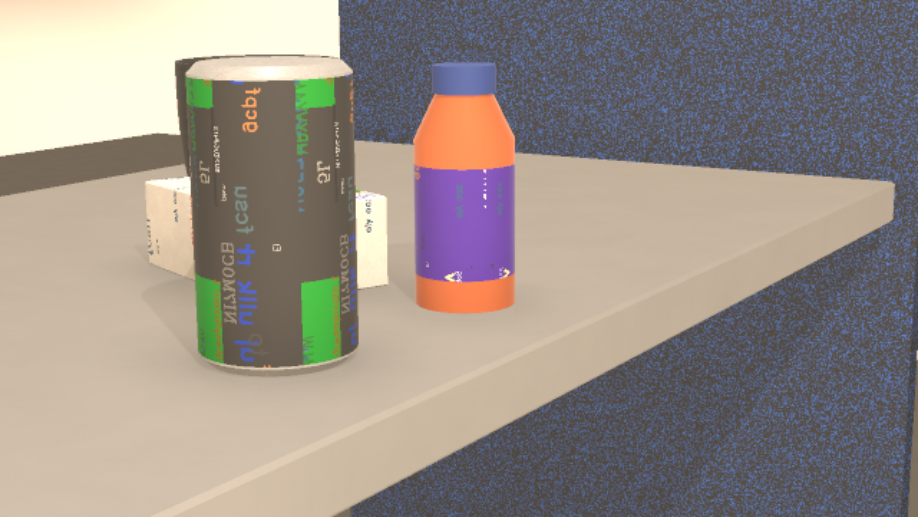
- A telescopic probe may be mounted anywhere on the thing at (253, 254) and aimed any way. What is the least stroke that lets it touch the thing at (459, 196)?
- approx. 7 cm
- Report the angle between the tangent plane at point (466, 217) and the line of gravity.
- approx. 0 deg
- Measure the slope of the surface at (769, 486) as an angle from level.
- approx. 90 deg
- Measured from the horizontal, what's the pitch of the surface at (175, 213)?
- approx. 90 deg
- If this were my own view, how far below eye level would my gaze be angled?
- approx. 12 deg
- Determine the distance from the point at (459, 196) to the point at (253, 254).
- approx. 13 cm
